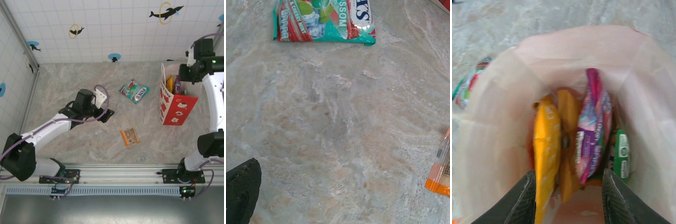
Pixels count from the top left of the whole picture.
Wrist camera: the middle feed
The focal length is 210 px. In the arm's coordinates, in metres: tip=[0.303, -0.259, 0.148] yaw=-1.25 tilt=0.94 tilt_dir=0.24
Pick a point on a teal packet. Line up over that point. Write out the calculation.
Teal packet: at (324, 7)
Going straight down, the gripper lands at: (344, 187)
Offset right in the image: about -0.032 m
Offset up in the image: about 0.228 m
Image right, in the arm's axes = (cos(yaw), sin(yaw)) = (cos(-1.25), sin(-1.25)) = (0.315, -0.949)
Image up, in the arm's axes = (-sin(yaw), cos(yaw)) = (0.949, 0.315)
Move = offset right * image right + offset up * image up = -0.032 * (0.315, -0.949) + 0.228 * (0.949, 0.315) = (0.206, 0.102) m
Goal = tip + move = (0.303, -0.259) + (0.206, 0.102) = (0.509, -0.157) m
Length of the move = sqrt(0.206^2 + 0.102^2) = 0.230 m
Lined up to begin with (within 0.02 m)? 0.230 >= 0.02, so no
